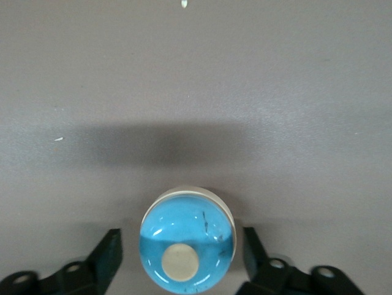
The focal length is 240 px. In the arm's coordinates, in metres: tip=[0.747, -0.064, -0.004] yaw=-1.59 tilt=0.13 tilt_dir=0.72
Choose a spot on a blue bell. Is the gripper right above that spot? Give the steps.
Blue bell: at (187, 240)
Where the gripper would land: (182, 235)
Gap right in the picture ≈ 0.008 m
Gap up in the picture ≈ 0.011 m (measured in the arm's xy plane; from this camera angle, the point appears below the landing spot)
Picture right, in the arm's axes = (cos(yaw), sin(yaw)) = (cos(-1.59), sin(-1.59)) = (-0.019, -1.000)
Picture up, in the arm's axes = (-sin(yaw), cos(yaw)) = (1.000, -0.019)
Move = gap right × picture right + gap up × picture up = 0.008 × (-0.019, -1.000) + 0.011 × (1.000, -0.019) = (0.011, -0.008) m
Goal = tip + move = (0.747, -0.064) + (0.011, -0.008) = (0.758, -0.072) m
Length of the move = √(0.011² + (-0.008)²) = 0.014 m
Lined up (within 0.02 m)? 0.014 < 0.02, so yes
